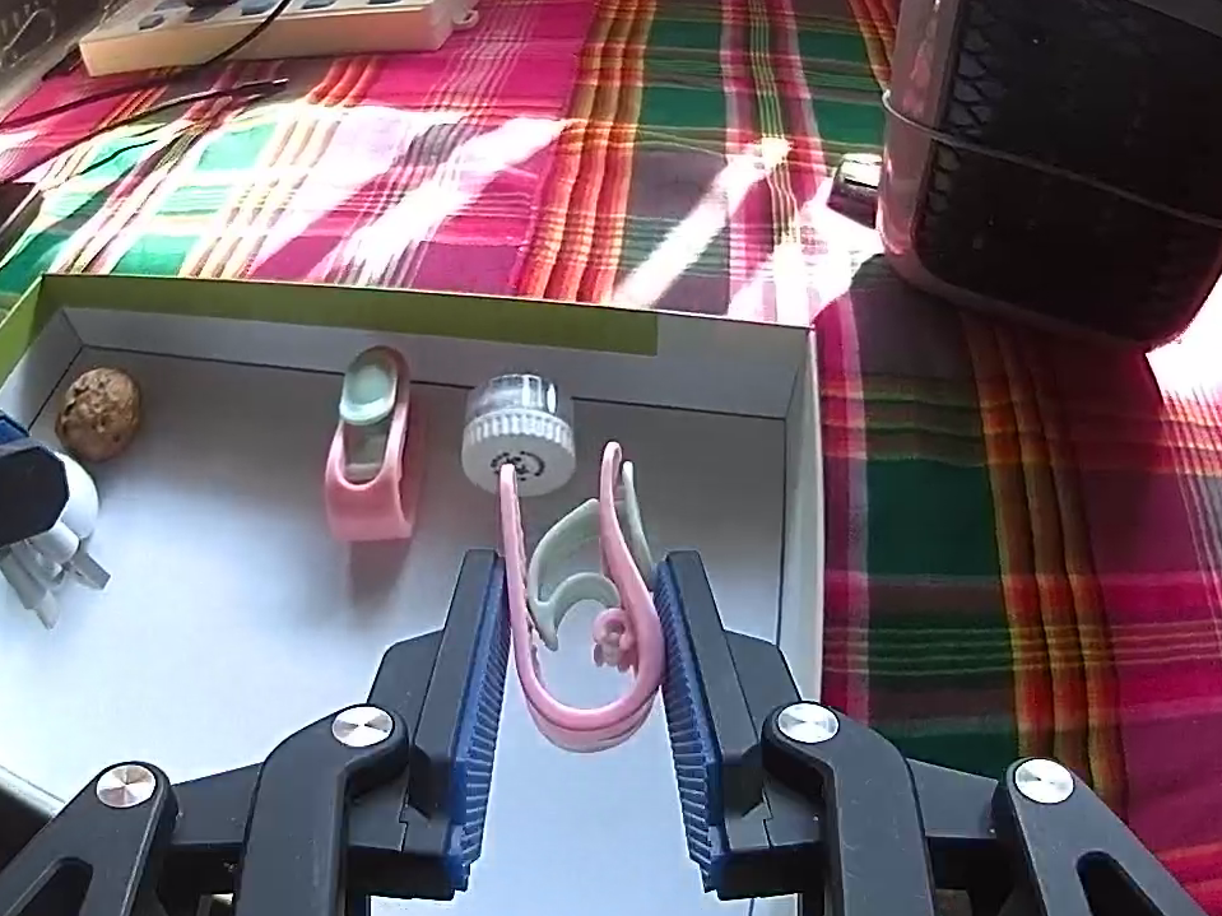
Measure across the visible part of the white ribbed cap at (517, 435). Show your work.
Physical size ~ 2.6 cm
Edge pixels: (461, 435), (574, 435)
Size in pixels = 574 - 461 = 113 px
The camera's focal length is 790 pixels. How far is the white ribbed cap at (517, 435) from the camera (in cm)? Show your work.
Depth = focal length * physical size / size in pixels = 790 * 2.6 / 113 = 18.2 cm
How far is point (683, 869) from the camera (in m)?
0.13
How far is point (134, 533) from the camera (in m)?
0.19
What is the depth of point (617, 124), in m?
0.31
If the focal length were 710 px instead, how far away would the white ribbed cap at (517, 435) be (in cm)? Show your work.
Depth = focal length * physical size / size in pixels = 710 * 2.6 / 113 = 16.3 cm
